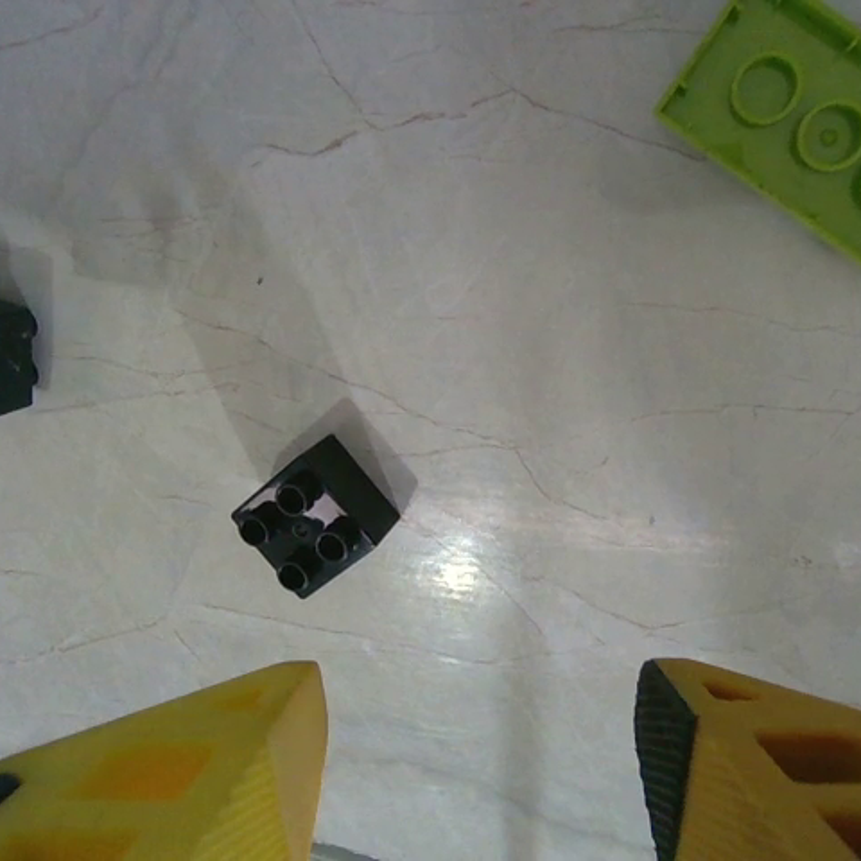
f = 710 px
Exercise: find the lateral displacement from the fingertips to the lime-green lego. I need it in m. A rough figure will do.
Looks like 0.07m right.

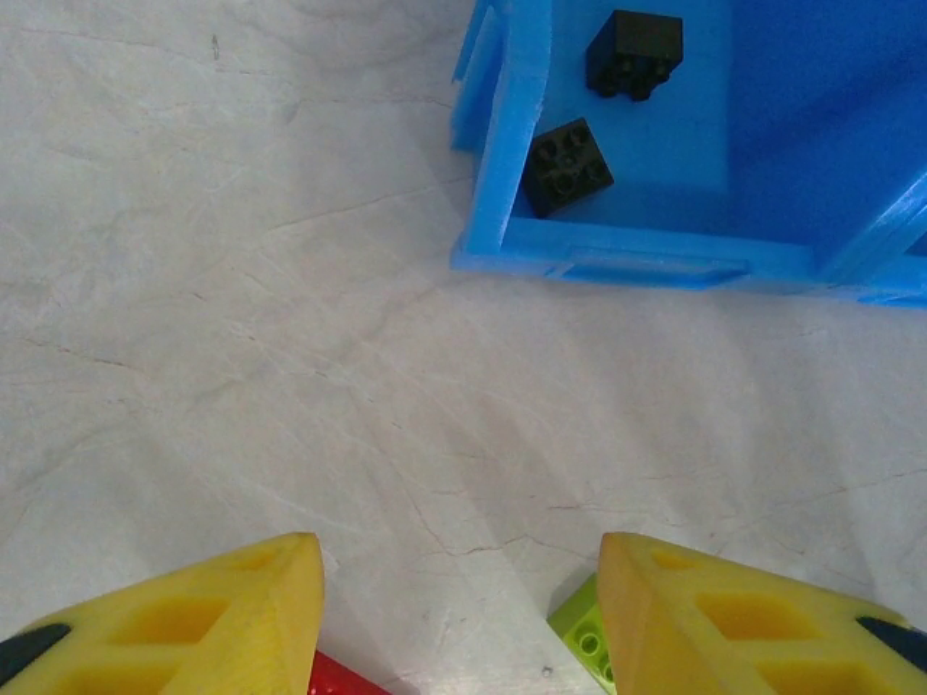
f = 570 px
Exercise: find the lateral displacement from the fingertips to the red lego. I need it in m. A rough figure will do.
Looks like 0.05m left.

